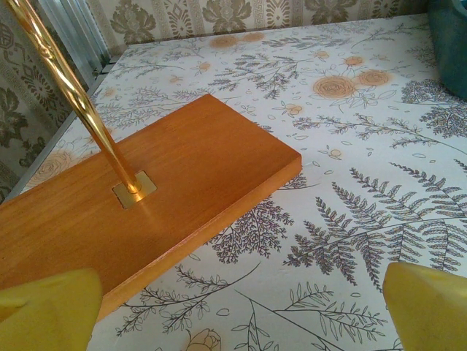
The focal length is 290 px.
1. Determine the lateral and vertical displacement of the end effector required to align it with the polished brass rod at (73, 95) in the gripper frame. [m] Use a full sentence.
Aligning the claw with the polished brass rod at (73, 95) in the tool frame takes 0.087 m to the left and 0.045 m up.
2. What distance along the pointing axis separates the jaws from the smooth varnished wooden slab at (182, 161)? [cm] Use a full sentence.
Looking down the gripper's axis, the fingertips are behind the smooth varnished wooden slab at (182, 161) by 12.8 cm.
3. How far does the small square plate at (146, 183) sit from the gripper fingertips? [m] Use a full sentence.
The small square plate at (146, 183) lies roughly 0.131 m from the fingertips.
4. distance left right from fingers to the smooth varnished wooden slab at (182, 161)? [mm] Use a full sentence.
Compared with the fingertips, the smooth varnished wooden slab at (182, 161) sits off to the side by 42 mm to the left.
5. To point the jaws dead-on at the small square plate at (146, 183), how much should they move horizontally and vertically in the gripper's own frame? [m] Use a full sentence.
The alignment correction needed for the small square plate at (146, 183) in the gripper frame is 0.066 m to the left and 0.022 m down.
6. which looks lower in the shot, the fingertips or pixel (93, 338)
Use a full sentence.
In the shot, pixel (93, 338) appears lower than the fingertips.
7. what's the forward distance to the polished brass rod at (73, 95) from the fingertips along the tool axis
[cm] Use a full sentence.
The forward offset of the polished brass rod at (73, 95) from the gripper's fingertips along the tool axis is 8.1 cm.
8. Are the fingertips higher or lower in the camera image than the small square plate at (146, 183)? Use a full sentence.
The fingertips are lower in the camera image.
